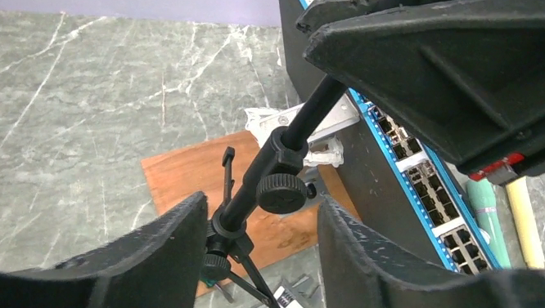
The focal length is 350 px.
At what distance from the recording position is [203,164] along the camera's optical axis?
1.865 feet

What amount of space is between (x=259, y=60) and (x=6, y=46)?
1.395 ft

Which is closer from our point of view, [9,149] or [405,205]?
[405,205]

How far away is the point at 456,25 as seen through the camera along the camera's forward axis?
10.2cm

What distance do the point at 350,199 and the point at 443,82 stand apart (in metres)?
0.50

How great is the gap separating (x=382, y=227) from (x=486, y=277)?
1.527ft

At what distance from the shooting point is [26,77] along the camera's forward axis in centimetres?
56.5

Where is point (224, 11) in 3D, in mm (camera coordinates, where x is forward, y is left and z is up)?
(682, 92, 274)

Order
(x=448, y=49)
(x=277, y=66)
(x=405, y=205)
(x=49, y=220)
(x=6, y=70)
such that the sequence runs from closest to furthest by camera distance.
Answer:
1. (x=448, y=49)
2. (x=405, y=205)
3. (x=49, y=220)
4. (x=6, y=70)
5. (x=277, y=66)

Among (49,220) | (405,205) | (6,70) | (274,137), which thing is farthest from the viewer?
(6,70)

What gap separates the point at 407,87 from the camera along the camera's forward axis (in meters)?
0.12

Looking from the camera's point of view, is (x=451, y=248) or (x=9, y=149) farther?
(x=9, y=149)

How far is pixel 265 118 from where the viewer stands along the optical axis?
33.4 cm

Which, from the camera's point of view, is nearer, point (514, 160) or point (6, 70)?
point (514, 160)

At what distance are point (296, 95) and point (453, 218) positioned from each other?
1.385 feet

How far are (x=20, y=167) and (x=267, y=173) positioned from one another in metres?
0.50

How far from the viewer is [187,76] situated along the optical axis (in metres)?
0.64

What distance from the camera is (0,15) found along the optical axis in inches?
23.44

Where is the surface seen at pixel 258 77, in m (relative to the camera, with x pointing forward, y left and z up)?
(0.676, 0.025, 0.146)

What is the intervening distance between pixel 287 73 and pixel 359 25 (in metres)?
0.58

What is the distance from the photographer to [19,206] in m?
0.49

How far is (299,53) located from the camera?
51.0 centimetres

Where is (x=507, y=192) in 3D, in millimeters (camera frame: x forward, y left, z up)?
(709, -481, -79)
